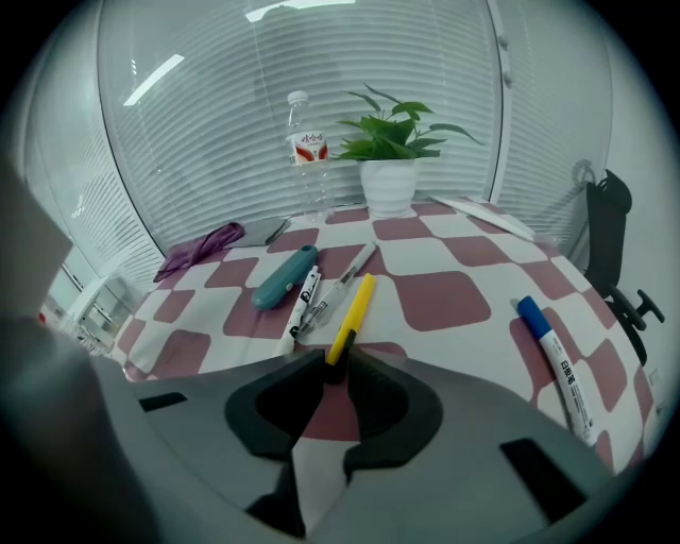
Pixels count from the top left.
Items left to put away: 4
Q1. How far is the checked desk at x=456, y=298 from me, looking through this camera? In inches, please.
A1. ~5 inches

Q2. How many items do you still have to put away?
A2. 4 items

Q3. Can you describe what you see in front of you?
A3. My gripper is at a yellow stick-like object on a checkered table that also holds pens, a blue-capped marker, a teal object, cloths, a plastic bottle and a potted plant, with closed blinds behind.

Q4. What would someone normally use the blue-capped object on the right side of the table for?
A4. Writing or drawing

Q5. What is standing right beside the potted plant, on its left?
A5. A clear plastic bottle

